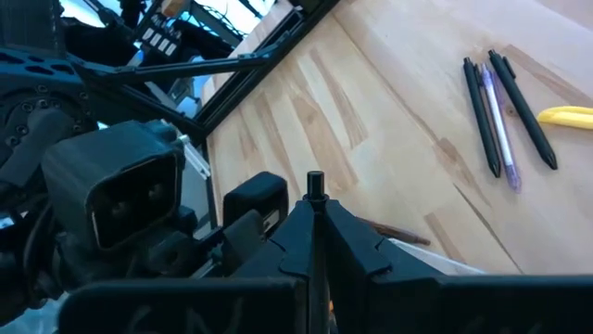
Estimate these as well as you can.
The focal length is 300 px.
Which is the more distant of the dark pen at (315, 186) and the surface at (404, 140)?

The surface at (404, 140).

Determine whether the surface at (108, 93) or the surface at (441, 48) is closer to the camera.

The surface at (441, 48).

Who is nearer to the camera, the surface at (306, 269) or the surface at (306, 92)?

The surface at (306, 269).

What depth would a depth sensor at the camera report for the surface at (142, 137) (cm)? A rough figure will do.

14 cm.

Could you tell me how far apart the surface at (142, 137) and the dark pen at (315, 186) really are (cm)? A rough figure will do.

9 cm.

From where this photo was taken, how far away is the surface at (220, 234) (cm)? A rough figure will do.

18 cm.

